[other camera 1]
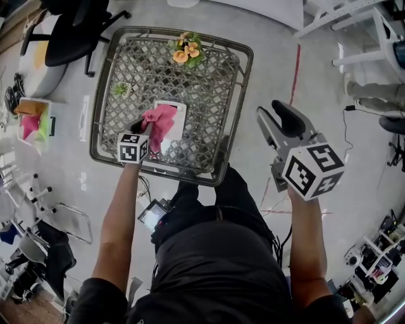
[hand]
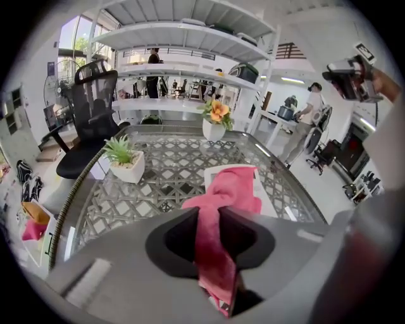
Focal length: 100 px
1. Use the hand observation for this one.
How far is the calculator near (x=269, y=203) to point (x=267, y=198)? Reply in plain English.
Taking depth into account, the calculator near (x=269, y=203) and point (x=267, y=198) are 0.9 cm apart.
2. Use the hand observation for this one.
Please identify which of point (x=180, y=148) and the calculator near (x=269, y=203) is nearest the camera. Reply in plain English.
Depth-wise, of point (x=180, y=148) and the calculator near (x=269, y=203), the nearer is the calculator near (x=269, y=203).
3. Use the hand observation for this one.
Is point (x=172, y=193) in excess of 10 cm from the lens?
yes
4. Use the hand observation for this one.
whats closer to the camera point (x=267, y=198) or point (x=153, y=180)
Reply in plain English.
Of point (x=267, y=198) and point (x=153, y=180), the lower depth value goes to point (x=267, y=198).
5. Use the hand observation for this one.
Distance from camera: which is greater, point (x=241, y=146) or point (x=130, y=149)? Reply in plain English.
Of point (x=241, y=146) and point (x=130, y=149), the one with the larger depth is point (x=241, y=146).
